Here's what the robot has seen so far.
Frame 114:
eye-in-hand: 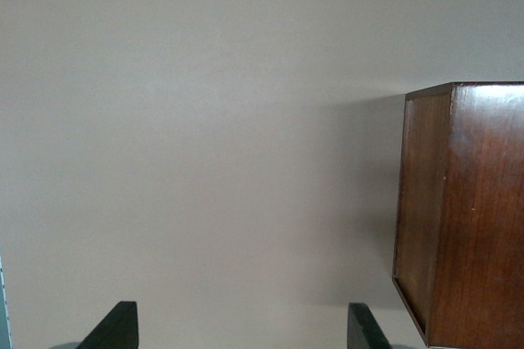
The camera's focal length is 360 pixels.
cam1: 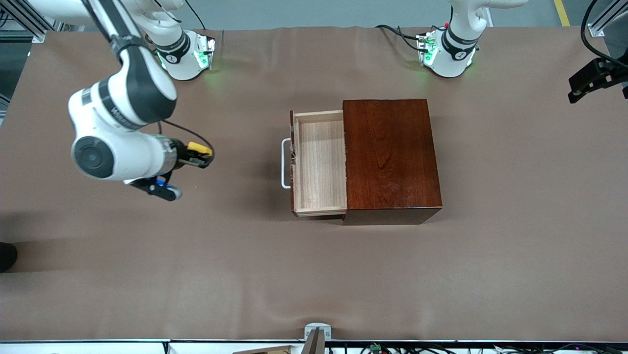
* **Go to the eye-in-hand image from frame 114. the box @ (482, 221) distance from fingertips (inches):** 15
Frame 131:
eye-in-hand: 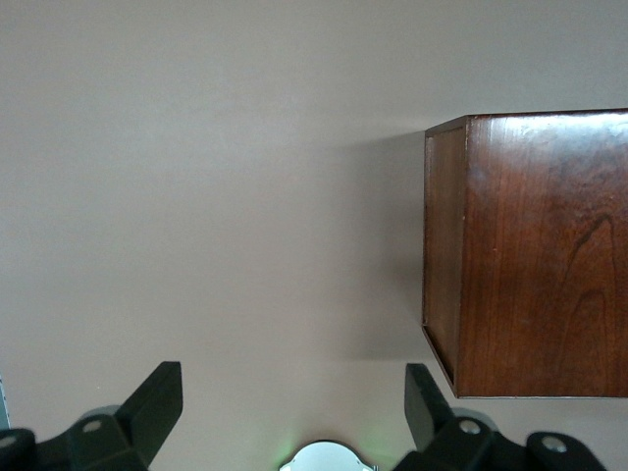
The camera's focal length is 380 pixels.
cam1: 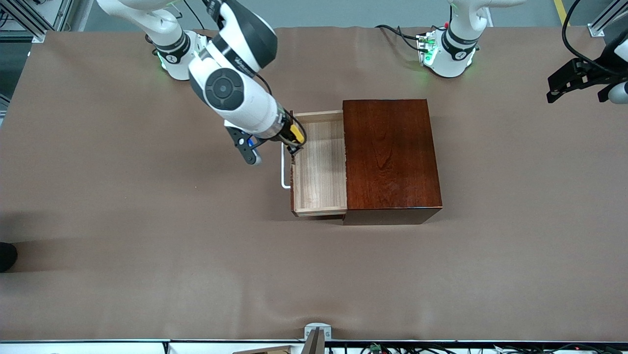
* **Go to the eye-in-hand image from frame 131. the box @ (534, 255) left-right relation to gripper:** right
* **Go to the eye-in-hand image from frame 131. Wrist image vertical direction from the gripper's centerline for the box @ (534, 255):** up
